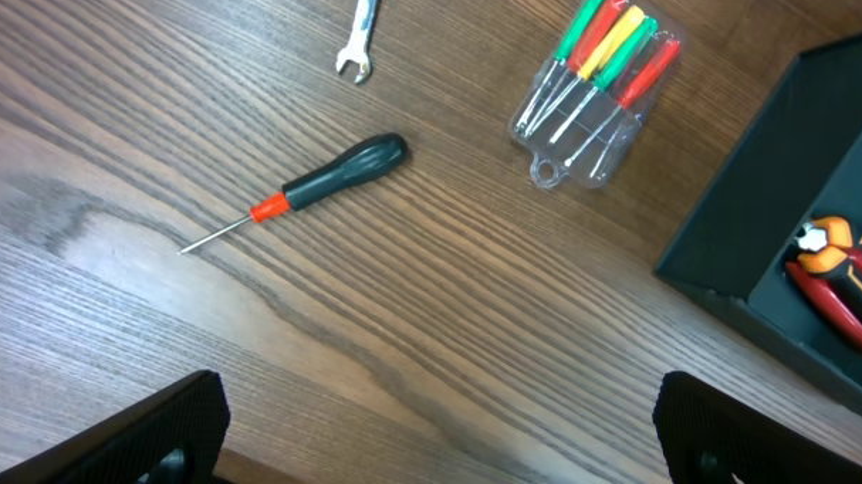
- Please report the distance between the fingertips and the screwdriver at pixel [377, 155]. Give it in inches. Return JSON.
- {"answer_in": 7.5}
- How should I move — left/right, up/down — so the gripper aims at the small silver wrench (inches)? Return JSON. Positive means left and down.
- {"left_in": 2.1, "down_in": -1.8}
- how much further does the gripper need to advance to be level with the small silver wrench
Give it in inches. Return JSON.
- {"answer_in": 8.6}
